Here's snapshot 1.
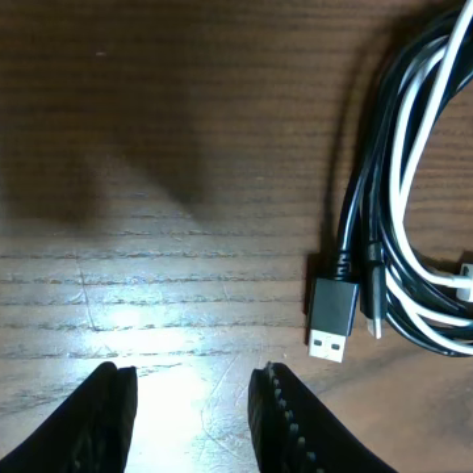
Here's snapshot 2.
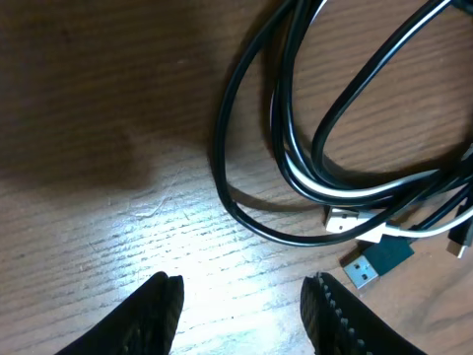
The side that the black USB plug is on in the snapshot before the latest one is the right.
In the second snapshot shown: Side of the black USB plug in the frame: right.
